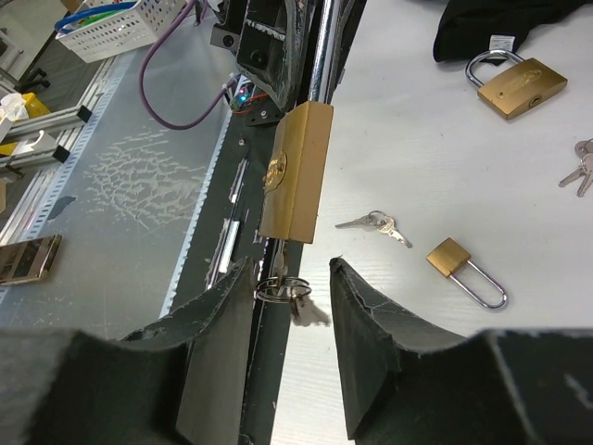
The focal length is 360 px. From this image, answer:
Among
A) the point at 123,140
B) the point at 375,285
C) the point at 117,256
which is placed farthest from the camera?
the point at 123,140

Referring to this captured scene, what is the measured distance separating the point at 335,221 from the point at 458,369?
36.7 centimetres

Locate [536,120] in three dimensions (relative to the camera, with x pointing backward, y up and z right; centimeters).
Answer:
(-36.9, 10.7, 24.8)

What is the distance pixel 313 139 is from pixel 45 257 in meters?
0.600

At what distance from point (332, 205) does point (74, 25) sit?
0.787m

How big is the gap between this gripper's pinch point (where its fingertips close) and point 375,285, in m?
0.223

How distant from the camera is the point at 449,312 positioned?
315mm

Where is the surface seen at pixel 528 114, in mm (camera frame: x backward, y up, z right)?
(-376, 115, 244)

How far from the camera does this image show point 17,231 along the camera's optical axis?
660 mm

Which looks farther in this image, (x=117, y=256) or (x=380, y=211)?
(x=117, y=256)

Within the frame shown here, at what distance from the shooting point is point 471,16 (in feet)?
1.423

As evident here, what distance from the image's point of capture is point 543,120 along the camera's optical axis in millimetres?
367

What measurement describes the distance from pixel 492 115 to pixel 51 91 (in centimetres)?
392.1

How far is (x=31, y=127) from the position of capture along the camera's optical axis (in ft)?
2.697

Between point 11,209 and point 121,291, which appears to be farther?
point 11,209

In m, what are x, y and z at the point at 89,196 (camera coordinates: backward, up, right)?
(-0.622, 0.048, -0.358)

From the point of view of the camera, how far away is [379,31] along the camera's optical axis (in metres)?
0.537

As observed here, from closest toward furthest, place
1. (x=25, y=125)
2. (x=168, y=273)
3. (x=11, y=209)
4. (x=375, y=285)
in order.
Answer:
1. (x=375, y=285)
2. (x=168, y=273)
3. (x=11, y=209)
4. (x=25, y=125)

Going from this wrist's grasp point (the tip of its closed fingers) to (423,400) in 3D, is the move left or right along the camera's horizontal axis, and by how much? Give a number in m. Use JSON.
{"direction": "right", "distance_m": 0.020}

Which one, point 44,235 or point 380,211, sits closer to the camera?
point 380,211

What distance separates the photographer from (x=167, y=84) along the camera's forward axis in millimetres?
707

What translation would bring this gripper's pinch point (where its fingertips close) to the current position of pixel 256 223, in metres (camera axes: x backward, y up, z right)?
(-0.297, 0.017, -0.048)

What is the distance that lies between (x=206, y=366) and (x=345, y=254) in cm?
32.1

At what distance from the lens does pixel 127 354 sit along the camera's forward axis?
0.043 m

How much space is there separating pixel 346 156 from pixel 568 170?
0.226 m

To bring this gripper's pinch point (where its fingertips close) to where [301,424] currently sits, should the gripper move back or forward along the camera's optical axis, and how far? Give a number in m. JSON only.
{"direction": "forward", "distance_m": 0.169}

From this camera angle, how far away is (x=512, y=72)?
0.389 metres
